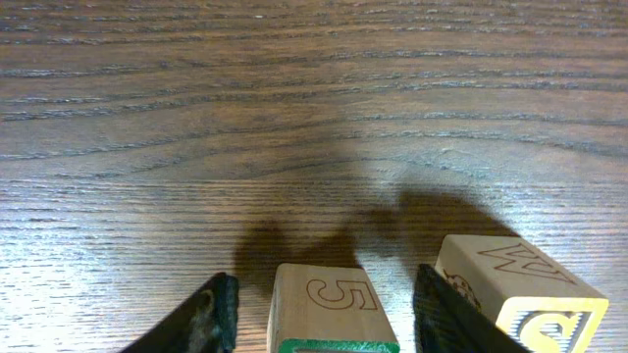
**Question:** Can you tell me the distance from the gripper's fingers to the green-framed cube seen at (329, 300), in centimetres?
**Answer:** About 1.2 centimetres.

